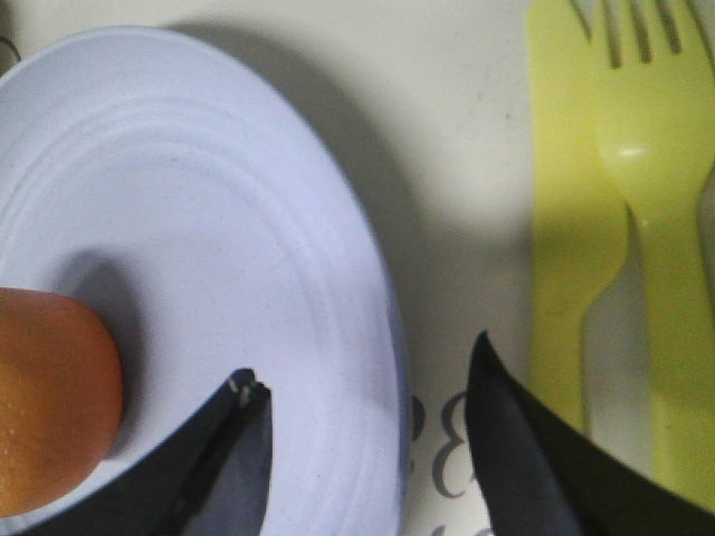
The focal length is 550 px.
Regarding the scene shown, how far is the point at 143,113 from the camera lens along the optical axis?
0.20m

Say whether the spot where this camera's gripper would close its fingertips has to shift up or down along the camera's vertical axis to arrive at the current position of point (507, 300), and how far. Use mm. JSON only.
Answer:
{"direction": "up", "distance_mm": 20}

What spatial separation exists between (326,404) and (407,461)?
0.03m

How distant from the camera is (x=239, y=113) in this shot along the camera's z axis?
177mm

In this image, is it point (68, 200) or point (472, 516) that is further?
point (68, 200)

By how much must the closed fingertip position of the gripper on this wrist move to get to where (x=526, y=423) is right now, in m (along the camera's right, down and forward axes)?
(0.024, -0.006, -0.031)

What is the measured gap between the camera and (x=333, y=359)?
0.548ft

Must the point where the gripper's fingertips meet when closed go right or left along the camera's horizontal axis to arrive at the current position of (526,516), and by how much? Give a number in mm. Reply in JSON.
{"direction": "right", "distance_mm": 22}

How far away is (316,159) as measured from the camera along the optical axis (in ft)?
0.51

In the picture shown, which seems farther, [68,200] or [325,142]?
[68,200]

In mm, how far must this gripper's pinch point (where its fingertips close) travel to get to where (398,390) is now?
29

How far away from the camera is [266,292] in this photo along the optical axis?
0.18 meters

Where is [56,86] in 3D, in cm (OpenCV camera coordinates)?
(-11.1, -6.3, 20.6)

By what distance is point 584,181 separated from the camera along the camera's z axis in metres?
0.14

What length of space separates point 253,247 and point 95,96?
0.304 ft

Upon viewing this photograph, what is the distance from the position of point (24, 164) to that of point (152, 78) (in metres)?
0.08

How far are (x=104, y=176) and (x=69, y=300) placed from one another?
49 mm

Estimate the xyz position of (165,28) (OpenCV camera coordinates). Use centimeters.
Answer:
(-6.7, -8.1, 19.7)

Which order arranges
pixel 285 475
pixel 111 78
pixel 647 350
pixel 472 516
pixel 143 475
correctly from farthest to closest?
pixel 111 78 → pixel 285 475 → pixel 472 516 → pixel 647 350 → pixel 143 475

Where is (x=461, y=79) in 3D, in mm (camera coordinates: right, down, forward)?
(30, -48, 153)

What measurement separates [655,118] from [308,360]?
115mm

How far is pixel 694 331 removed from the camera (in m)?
0.13

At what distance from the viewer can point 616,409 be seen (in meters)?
0.14

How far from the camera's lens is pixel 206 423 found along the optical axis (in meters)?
0.09

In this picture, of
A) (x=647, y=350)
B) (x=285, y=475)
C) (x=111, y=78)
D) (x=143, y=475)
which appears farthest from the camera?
(x=111, y=78)

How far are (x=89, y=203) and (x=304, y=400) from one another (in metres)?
0.12

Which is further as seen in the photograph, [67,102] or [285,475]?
[67,102]
